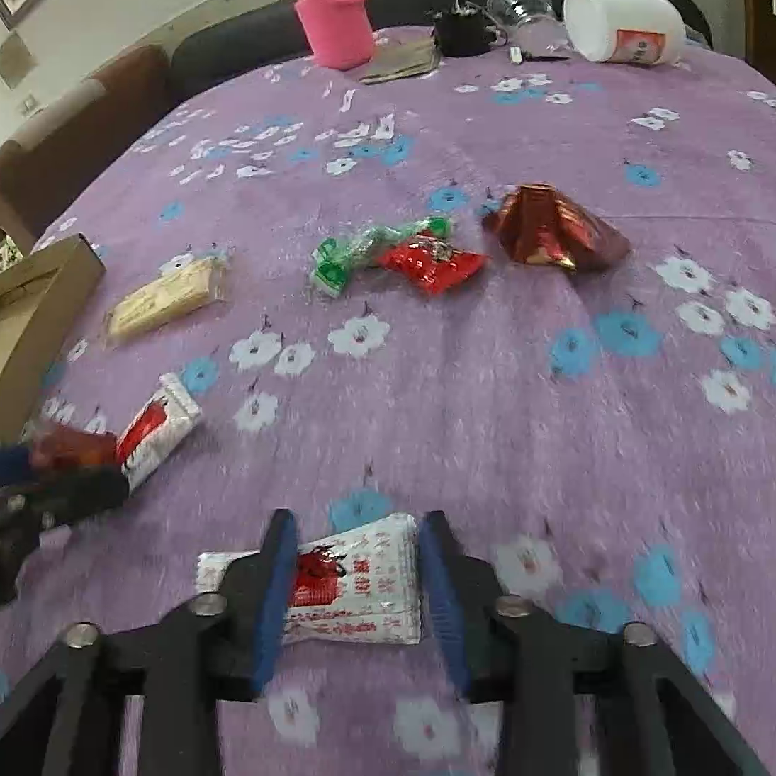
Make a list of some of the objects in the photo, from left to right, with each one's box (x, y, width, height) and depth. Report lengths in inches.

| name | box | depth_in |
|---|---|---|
| yellow wrapped snack bar | [105, 257, 120, 87] | 8.8 |
| white red candy packet | [117, 373, 85, 119] | 7.0 |
| white red candy packet | [196, 513, 225, 132] | 4.5 |
| green wrapped candy | [310, 215, 141, 83] | 7.6 |
| red foil wrapped candy | [483, 184, 148, 87] | 6.1 |

